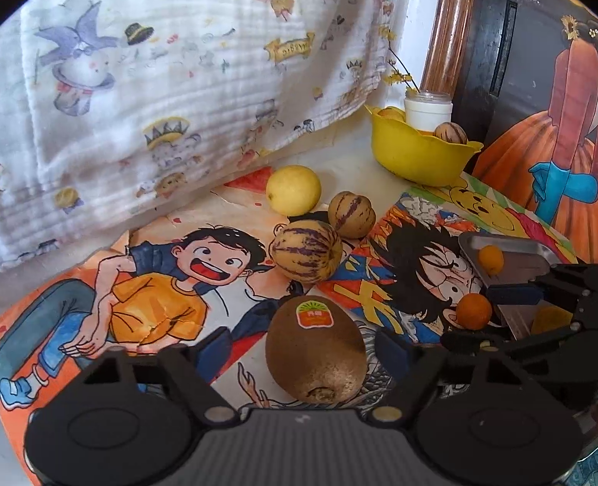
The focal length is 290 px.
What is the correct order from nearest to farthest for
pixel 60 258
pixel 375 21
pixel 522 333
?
pixel 60 258 → pixel 522 333 → pixel 375 21

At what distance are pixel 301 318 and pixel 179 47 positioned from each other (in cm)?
18.3

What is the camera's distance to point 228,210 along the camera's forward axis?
294 mm

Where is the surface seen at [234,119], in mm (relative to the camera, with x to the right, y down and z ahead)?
(-53, -104, 218)

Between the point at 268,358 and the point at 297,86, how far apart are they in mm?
293

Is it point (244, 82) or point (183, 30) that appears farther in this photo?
point (244, 82)

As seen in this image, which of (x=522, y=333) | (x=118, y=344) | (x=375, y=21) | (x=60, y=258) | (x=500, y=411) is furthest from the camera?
(x=375, y=21)

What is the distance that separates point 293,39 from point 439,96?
30.4 cm

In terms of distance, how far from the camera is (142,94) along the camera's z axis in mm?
141

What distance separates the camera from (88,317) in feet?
0.513

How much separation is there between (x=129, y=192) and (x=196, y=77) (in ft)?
0.303

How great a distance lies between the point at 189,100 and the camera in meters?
0.171

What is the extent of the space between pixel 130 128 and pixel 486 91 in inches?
33.35

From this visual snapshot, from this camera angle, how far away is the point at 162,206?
0.253 meters

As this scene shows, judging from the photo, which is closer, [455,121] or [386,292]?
[386,292]

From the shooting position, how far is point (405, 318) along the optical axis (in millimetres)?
213

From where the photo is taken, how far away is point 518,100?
54.0 cm

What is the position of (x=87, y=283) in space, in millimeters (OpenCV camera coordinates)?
(-167, 29, 178)

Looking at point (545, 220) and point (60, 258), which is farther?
point (545, 220)

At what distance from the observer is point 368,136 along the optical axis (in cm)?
55.0

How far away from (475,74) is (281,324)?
0.849 m

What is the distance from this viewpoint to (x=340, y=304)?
8.20 inches

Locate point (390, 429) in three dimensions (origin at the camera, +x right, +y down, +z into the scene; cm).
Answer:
(2.0, 4.2, 5.2)
